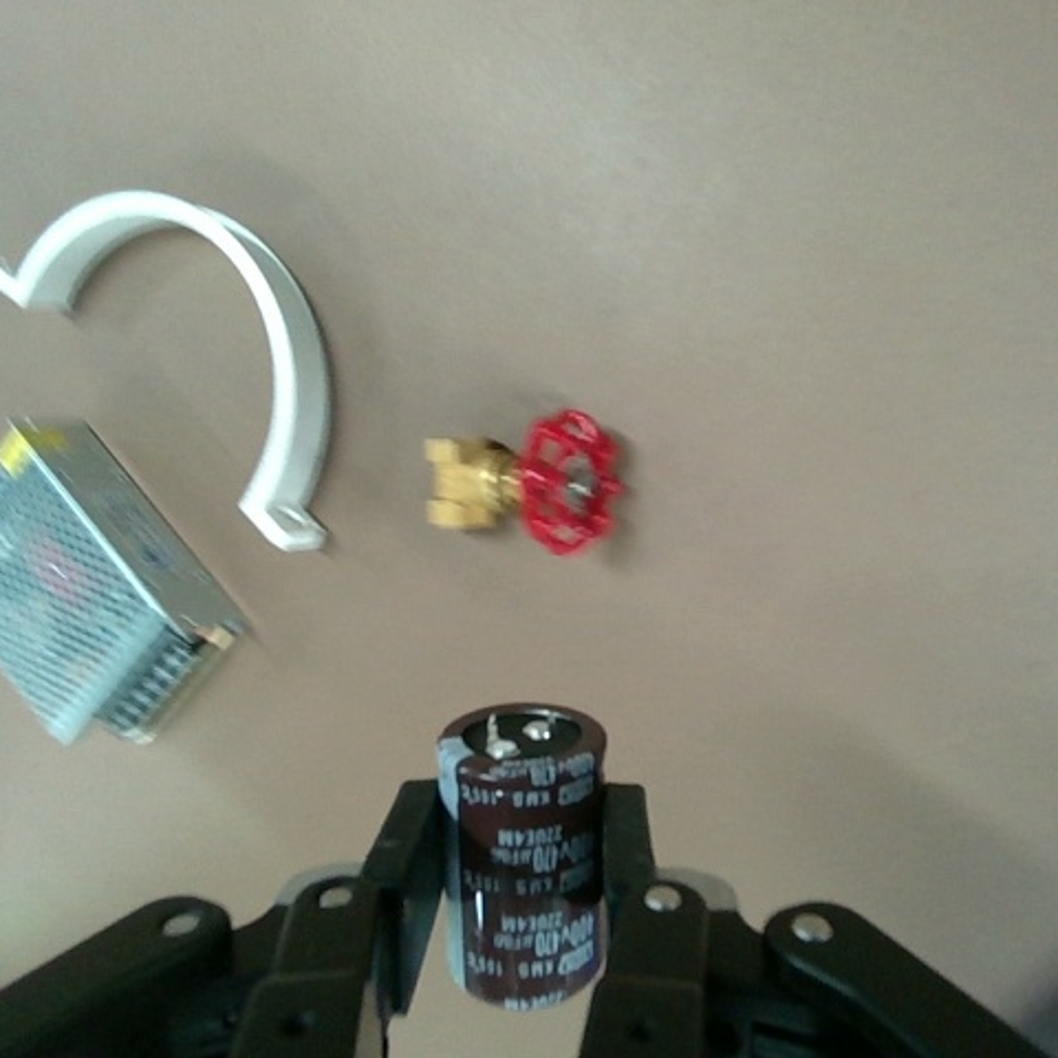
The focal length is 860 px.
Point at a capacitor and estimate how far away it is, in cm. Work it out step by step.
Position in the image: (519, 862)
Endpoints: (520, 704), (524, 1010)
Apparent size = √((524 - 520)² + (1010 - 704)²) = 306 px
Actual size ≈ 5.4 cm
Depth = focal length · actual size / apparent size = 860 · 5.4 / 306 = 15.2 cm
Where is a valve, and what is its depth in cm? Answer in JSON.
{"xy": [527, 477], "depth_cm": 29.0}
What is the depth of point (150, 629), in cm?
37.0
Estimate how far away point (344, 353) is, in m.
0.360
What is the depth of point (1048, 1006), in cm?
30.8
